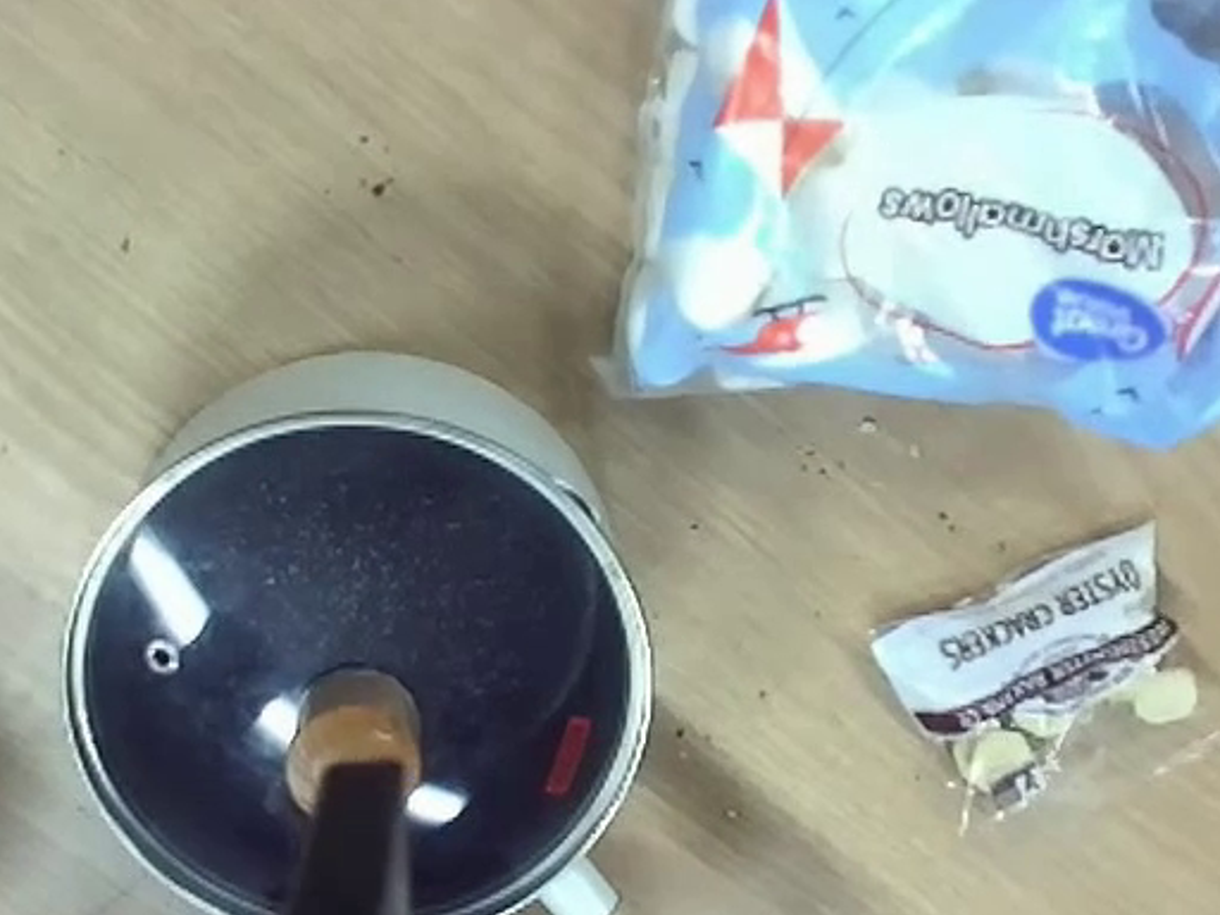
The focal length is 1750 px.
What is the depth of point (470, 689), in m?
0.501
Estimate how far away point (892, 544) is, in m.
0.591
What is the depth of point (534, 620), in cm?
50.0
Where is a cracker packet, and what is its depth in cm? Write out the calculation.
Location: (1037, 673)
Opposite edges: (924, 731), (1183, 635)
Size in pixels = sqrt((1183 - 924)^2 + (731 - 635)^2) = 276 px
True size ≈ 9.4 cm
Depth = focal length * true size / size in pixels = 1750 * 9.4 / 276 = 59.6 cm
